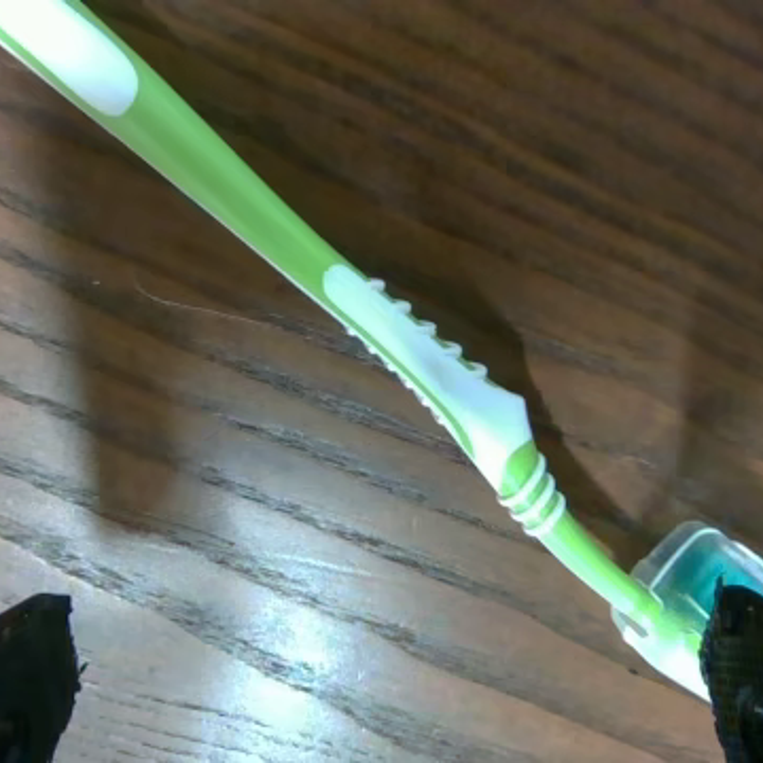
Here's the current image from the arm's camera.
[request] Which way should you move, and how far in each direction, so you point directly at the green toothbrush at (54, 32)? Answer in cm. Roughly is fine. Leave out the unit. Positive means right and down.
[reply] (-4, -7)
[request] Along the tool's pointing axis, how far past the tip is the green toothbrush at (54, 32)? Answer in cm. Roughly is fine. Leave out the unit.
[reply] 2
